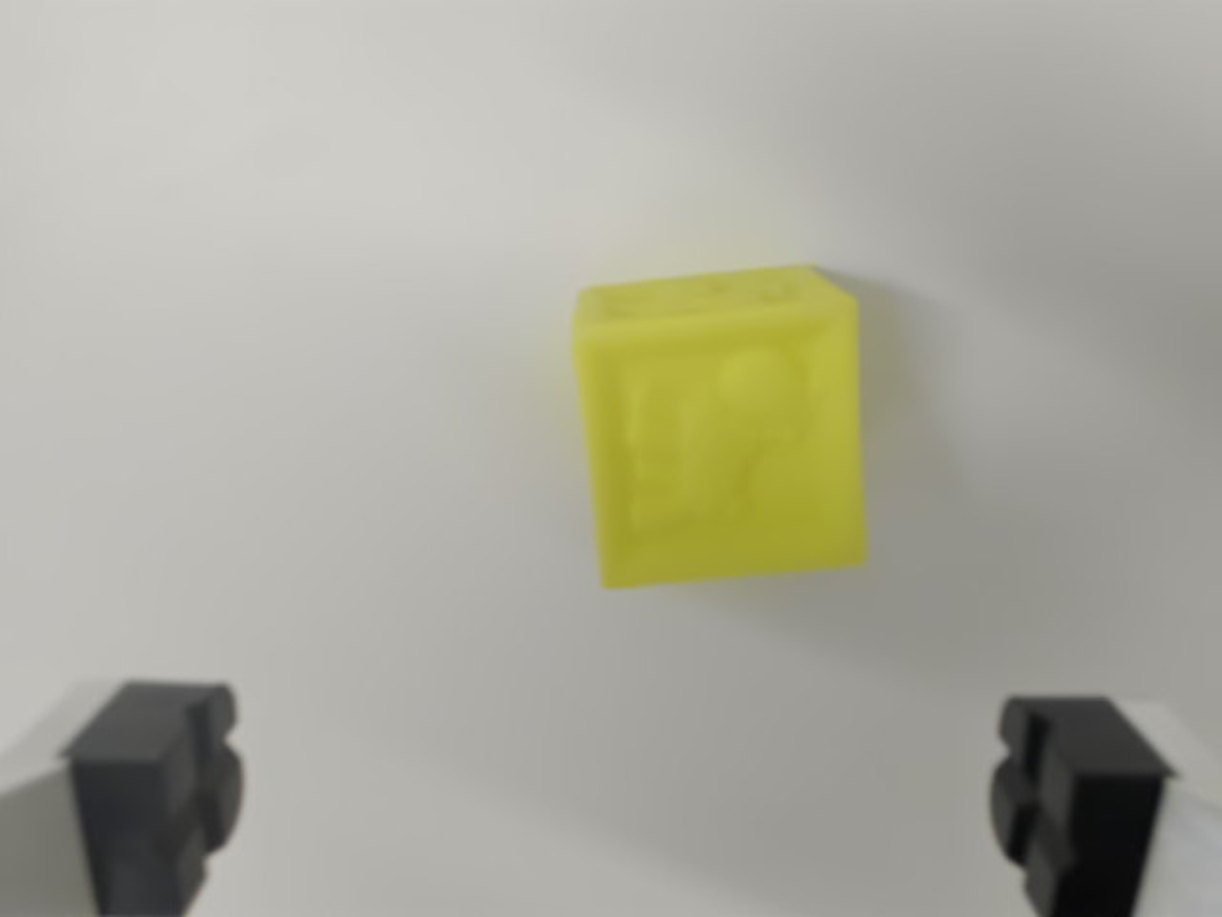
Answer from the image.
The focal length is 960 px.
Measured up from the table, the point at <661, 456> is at 4.9 centimetres.
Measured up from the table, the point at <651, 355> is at 4.9 centimetres.
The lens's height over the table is 23.3 centimetres.
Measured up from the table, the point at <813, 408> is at 5.0 centimetres.
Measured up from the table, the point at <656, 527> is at 5.0 centimetres.
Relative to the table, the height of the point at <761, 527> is 5.1 centimetres.
